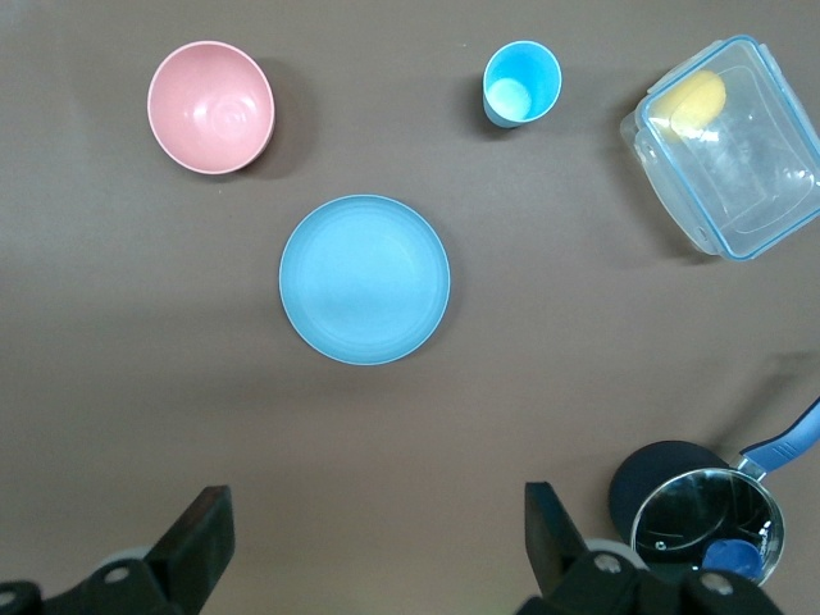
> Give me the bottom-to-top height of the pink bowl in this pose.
It stands 5.2 cm high.
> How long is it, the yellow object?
That's around 7.9 cm.
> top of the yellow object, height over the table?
Its top is 5.7 cm up.
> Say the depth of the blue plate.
Looks like 59.6 cm.
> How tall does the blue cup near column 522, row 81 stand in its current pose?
I'd say 6.3 cm.
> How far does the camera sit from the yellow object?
51.1 cm, roughly.
